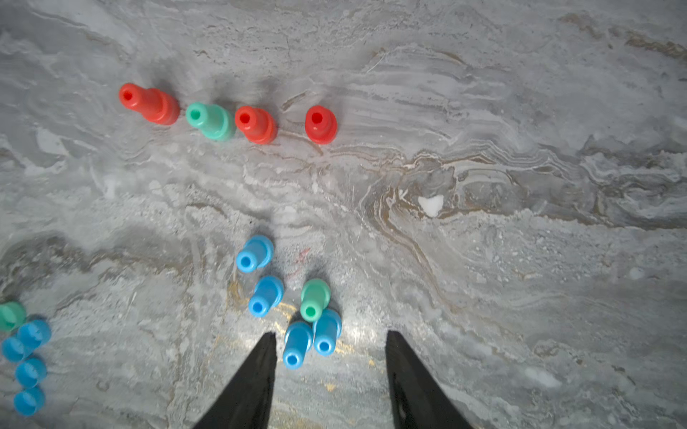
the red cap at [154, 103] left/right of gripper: left
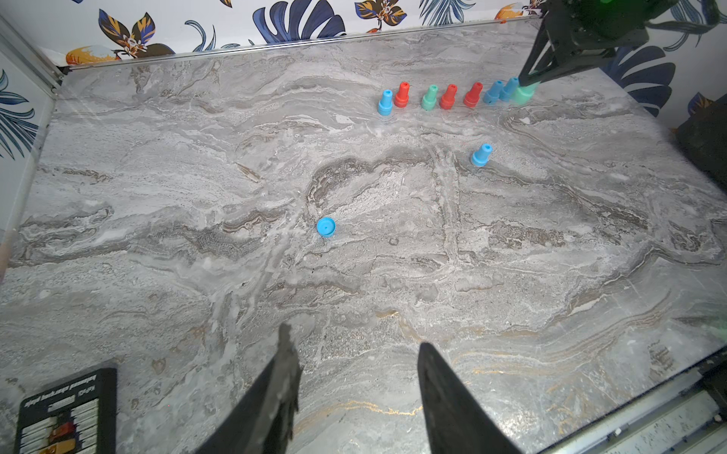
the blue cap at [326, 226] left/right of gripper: left
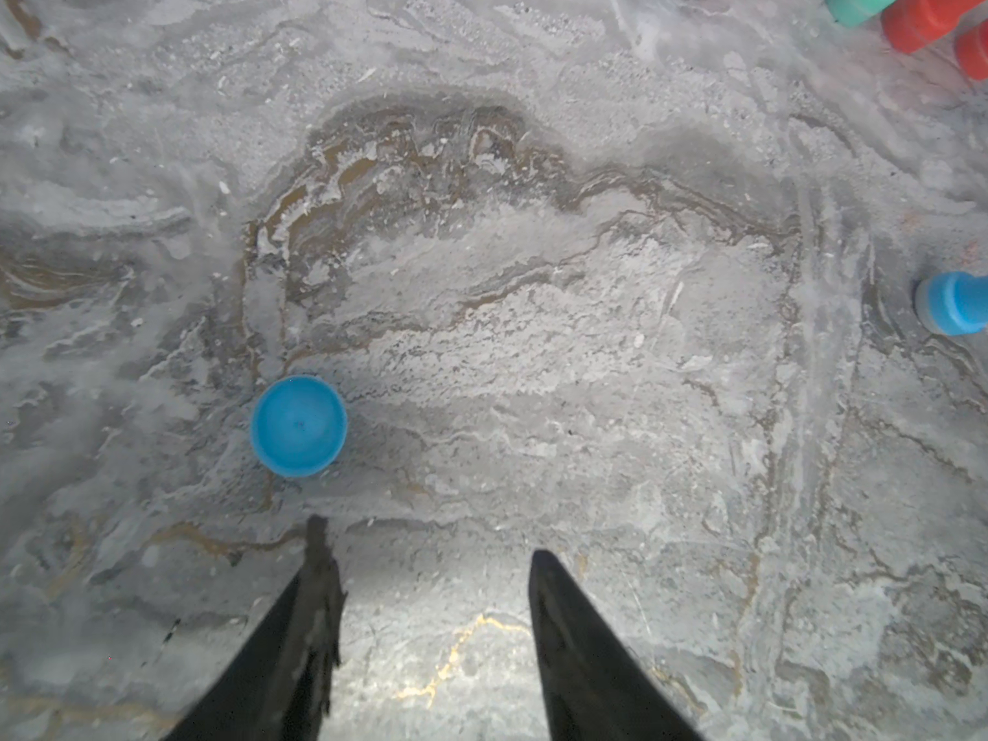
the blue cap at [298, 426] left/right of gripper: left
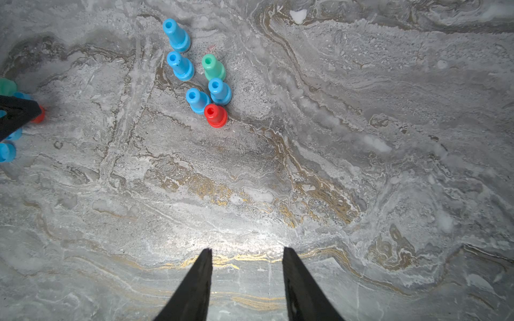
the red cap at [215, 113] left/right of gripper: left
